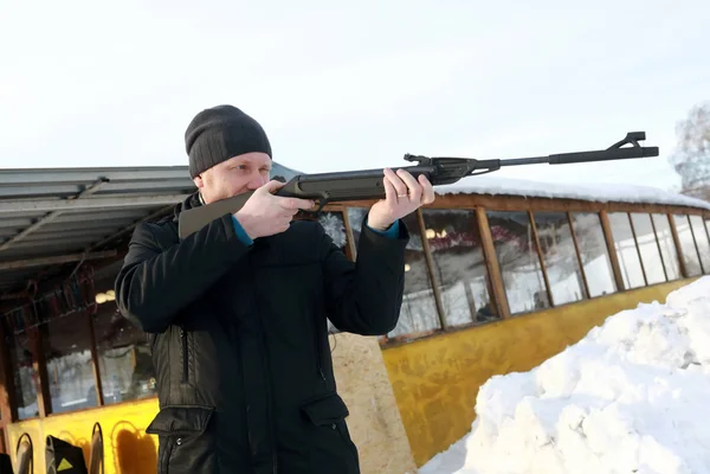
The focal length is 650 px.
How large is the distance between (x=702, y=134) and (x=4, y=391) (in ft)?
181

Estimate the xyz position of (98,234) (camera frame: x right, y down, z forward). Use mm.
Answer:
(-2803, -32, 7152)

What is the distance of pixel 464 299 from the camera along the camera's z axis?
29.0 ft

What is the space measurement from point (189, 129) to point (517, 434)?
3.54 m

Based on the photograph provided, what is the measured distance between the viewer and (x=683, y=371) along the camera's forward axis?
5070 mm

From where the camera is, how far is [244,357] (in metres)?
1.90

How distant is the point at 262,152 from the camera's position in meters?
2.31

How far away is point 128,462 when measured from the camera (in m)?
7.28

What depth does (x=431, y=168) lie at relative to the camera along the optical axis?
7.47 ft

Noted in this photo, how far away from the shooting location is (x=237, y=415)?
1.84m

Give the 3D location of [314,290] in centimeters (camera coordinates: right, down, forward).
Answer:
(-13, 17, 209)

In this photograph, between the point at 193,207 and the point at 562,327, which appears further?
the point at 562,327

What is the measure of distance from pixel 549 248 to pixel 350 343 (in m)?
5.51

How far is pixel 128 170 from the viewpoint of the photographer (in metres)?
5.27

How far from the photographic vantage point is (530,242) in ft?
34.6

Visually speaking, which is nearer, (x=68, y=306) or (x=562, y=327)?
(x=68, y=306)

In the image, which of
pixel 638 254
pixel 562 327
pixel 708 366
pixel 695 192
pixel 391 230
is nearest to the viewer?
pixel 391 230

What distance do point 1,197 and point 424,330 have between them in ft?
16.0

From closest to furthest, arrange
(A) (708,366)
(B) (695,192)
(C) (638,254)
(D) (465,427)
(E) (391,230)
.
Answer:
(E) (391,230) < (A) (708,366) < (D) (465,427) < (C) (638,254) < (B) (695,192)

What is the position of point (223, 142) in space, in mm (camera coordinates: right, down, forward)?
(-448, -319, 2219)

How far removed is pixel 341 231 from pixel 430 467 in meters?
2.74

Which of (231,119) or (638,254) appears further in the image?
(638,254)

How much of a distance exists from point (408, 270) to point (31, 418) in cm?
575
